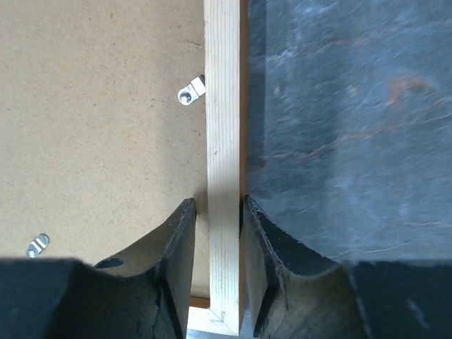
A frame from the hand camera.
How far is the fingertip position from the small metal clip at (193, 91), in centimetres? Roughly is fine. -> 6 cm
